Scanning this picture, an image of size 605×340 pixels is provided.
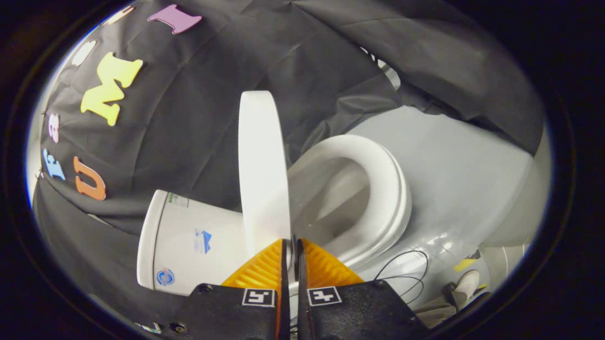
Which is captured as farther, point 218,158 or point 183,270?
point 218,158

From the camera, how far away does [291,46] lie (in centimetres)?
68.1

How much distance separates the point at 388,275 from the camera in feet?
1.440

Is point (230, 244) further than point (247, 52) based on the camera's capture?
No

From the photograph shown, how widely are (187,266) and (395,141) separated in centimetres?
92.1

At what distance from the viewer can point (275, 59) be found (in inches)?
28.93

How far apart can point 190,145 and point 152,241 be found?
67.2cm

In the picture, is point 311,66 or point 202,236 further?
point 311,66

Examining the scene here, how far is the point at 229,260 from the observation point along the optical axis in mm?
383

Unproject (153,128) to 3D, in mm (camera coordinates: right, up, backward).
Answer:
(-738, 242, -624)

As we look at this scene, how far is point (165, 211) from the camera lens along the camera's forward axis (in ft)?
1.202

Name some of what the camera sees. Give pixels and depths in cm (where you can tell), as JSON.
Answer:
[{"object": "bowl", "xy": [332, 200]}, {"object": "white toilet seat", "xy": [382, 195]}, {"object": "white toilet lid", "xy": [263, 173]}, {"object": "grey floor", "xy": [461, 162]}, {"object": "white toilet tank", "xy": [185, 242], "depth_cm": 34.0}]

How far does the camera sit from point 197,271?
297 mm

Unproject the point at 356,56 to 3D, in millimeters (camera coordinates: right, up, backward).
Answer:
(291, 675, -698)

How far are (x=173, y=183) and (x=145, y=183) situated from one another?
0.644 ft

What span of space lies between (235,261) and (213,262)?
64 millimetres

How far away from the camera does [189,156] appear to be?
820 millimetres
